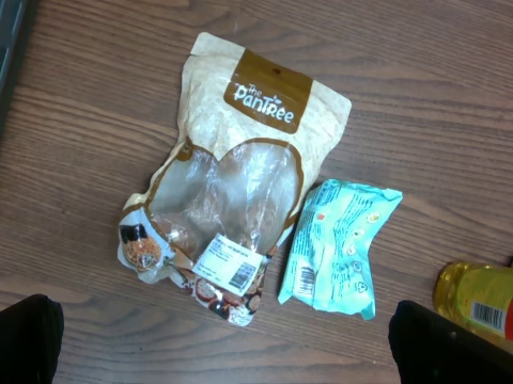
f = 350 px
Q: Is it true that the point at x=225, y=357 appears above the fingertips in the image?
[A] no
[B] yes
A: A
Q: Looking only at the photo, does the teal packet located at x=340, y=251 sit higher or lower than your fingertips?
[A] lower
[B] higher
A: B
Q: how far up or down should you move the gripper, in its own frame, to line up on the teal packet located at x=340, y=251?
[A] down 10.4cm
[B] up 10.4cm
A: A
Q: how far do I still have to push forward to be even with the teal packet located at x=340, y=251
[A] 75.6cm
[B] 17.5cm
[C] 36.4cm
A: B
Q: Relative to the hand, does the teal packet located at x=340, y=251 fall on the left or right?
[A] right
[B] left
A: A
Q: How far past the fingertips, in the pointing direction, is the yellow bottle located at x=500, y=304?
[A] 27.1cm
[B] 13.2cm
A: B
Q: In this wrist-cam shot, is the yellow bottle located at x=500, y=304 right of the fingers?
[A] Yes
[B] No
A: A
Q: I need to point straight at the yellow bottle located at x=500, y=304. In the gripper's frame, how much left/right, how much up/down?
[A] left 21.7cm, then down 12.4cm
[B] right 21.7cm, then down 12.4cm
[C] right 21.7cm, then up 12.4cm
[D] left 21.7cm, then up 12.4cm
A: B
